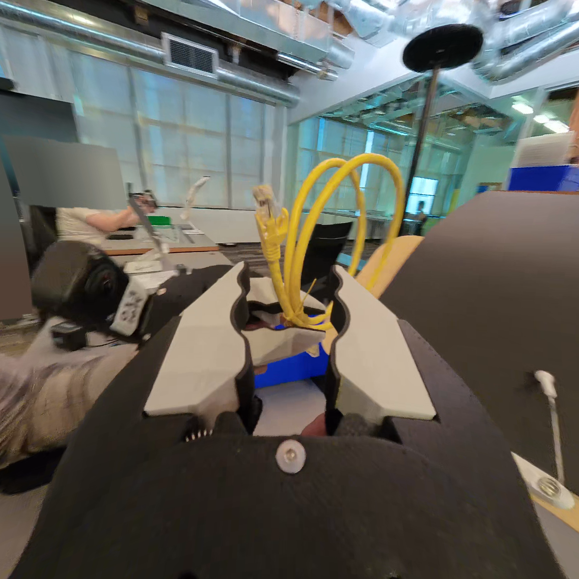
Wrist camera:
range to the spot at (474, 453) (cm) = 5.4
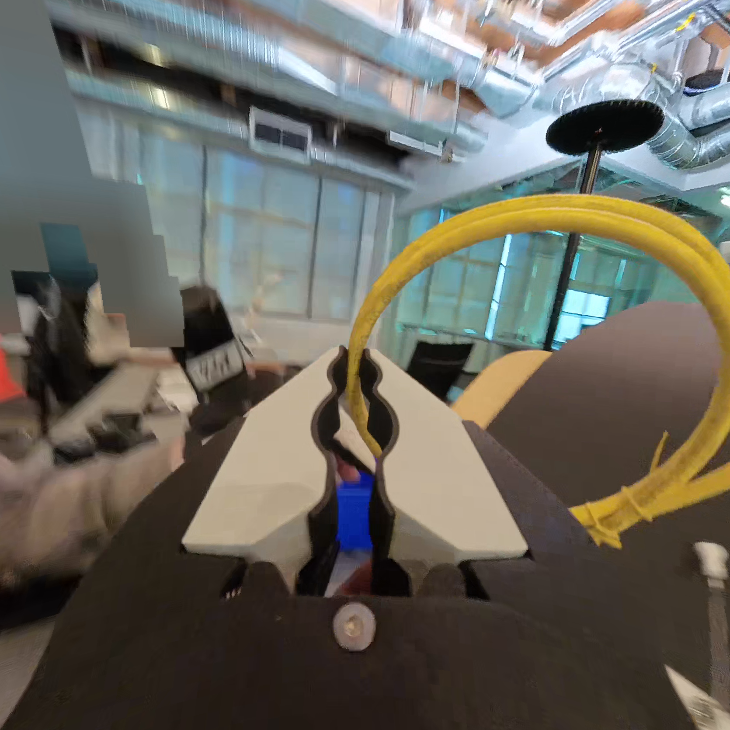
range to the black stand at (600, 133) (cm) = 155.4
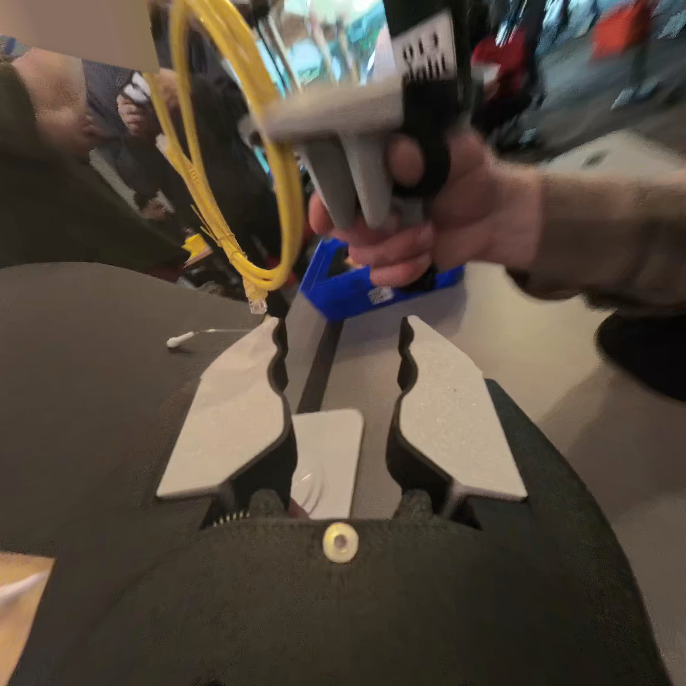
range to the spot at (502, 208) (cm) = 21.2
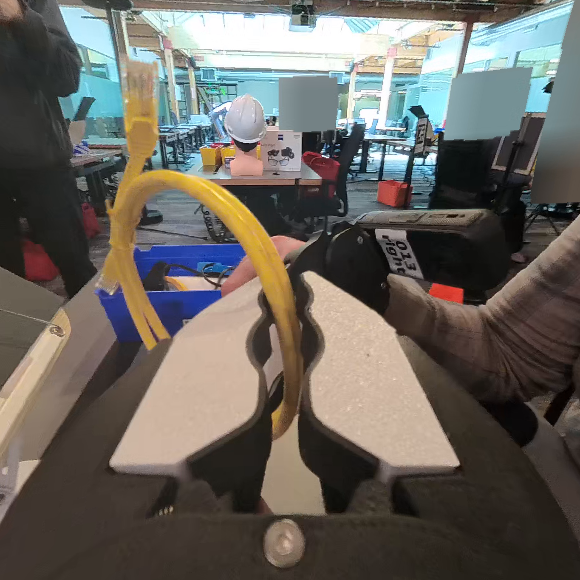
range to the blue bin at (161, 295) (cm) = 52.1
